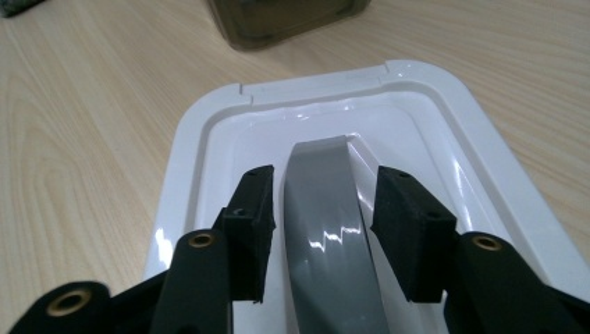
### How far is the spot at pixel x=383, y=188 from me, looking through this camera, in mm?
Approximately 93 millimetres.

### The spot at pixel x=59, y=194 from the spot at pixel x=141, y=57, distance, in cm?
12.8 centimetres

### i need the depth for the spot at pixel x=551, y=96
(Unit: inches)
Depth: 6.8 inches.

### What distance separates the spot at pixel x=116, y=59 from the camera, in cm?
I'd say 24.8 centimetres.

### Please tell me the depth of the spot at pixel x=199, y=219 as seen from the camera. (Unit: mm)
I'd estimate 143 millimetres.

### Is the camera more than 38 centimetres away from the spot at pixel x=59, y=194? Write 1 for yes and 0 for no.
0

